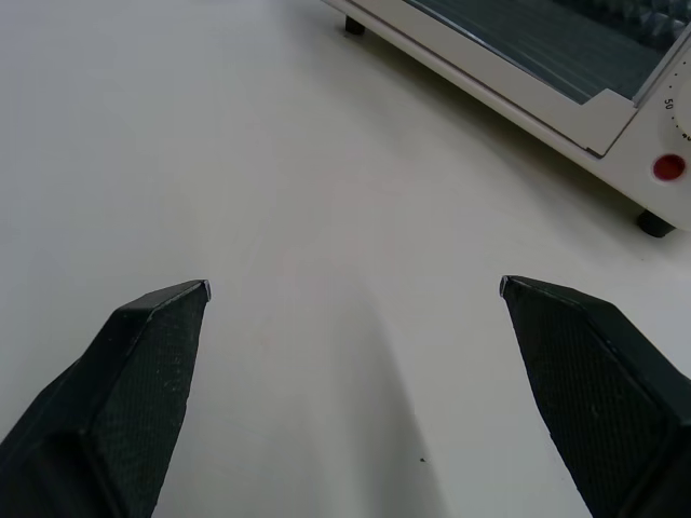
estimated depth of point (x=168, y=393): 7.8cm
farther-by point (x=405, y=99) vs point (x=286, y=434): 16.8cm
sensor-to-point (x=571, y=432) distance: 7.4cm
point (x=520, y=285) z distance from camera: 9.4cm
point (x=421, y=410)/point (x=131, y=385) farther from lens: Point (x=421, y=410)
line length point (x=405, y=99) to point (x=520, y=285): 23.6cm
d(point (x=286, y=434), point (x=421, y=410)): 4.6cm
